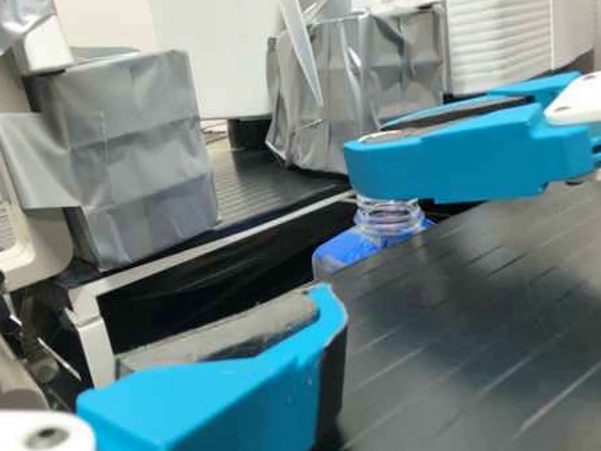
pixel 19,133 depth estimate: 28.7 centimeters
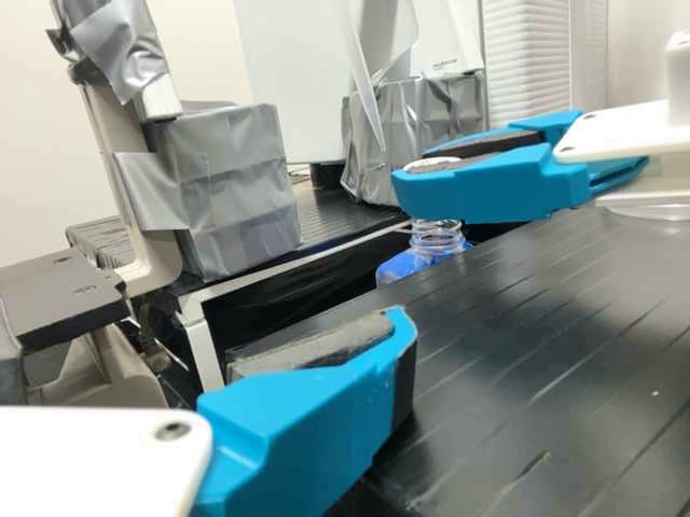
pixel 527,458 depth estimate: 13.3 centimeters
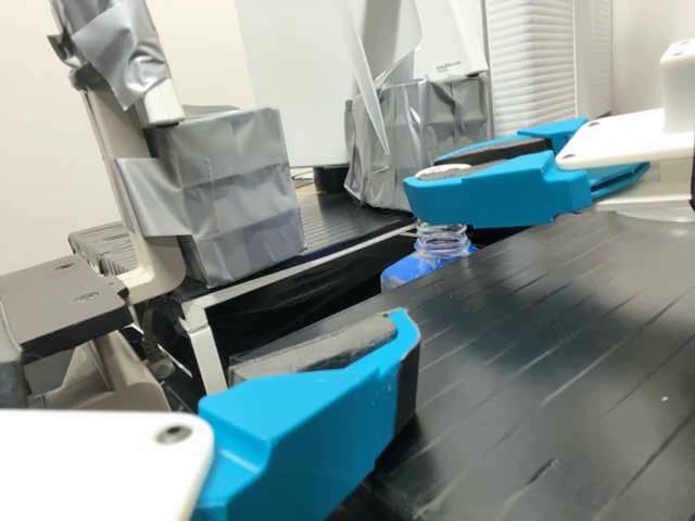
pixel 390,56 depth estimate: 48.5 centimeters
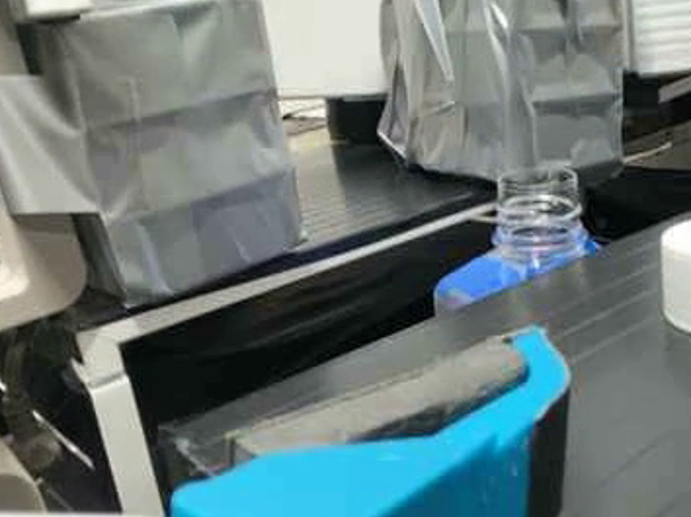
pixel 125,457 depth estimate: 35.8 centimeters
